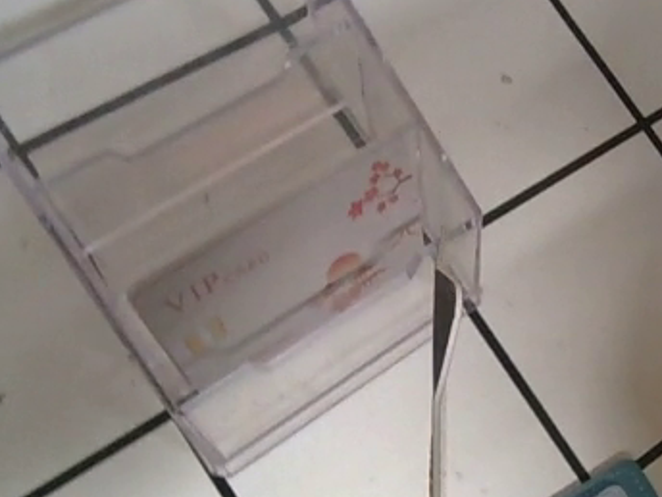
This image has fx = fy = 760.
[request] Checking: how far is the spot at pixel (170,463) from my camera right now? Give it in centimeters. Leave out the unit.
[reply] 24
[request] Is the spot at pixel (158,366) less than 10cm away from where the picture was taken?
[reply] no
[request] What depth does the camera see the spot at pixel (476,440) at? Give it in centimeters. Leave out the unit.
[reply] 24
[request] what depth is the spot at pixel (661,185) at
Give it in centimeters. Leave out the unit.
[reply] 28
